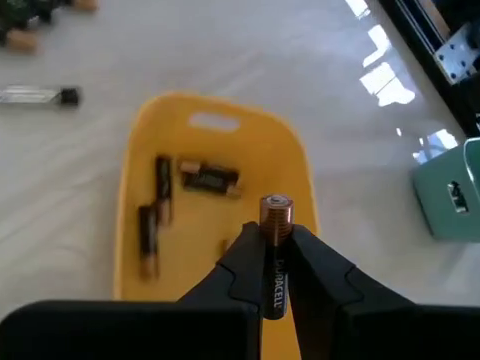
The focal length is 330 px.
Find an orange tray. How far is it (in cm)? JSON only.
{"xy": [192, 126], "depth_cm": 19.2}
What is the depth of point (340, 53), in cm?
34.9
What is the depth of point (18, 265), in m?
0.16
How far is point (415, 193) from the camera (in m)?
0.34
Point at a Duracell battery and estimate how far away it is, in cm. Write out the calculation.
Location: (163, 160)
Endpoints: (162, 156), (165, 225)
Size in the image = √((165 − 162)² + (225 − 156)²) = 69 px
Real size ≈ 4.3 cm
Depth = focal length × real size ÷ size in the image = 330 × 4.3 ÷ 69 = 20.6 cm
